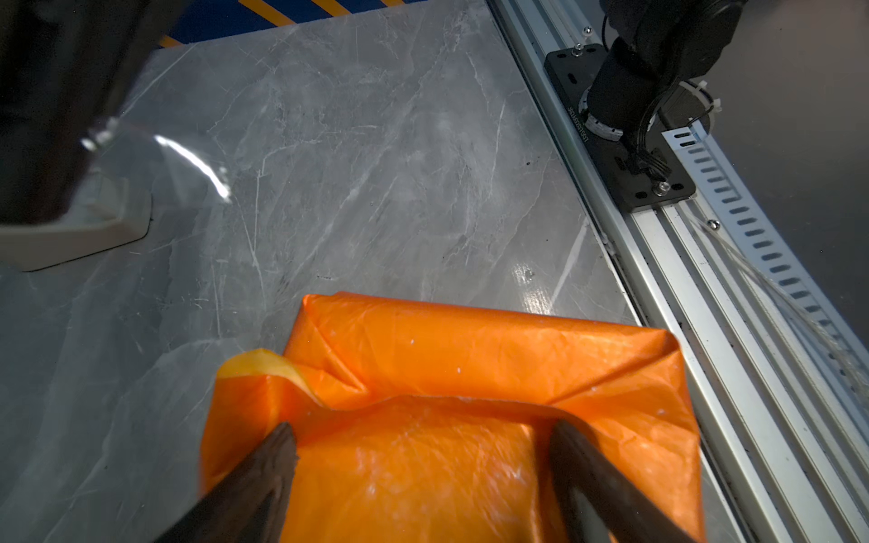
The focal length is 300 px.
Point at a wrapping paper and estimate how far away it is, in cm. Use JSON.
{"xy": [484, 379], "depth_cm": 10.4}
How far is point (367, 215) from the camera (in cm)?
28.2
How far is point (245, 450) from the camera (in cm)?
8.1
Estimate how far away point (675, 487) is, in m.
0.085
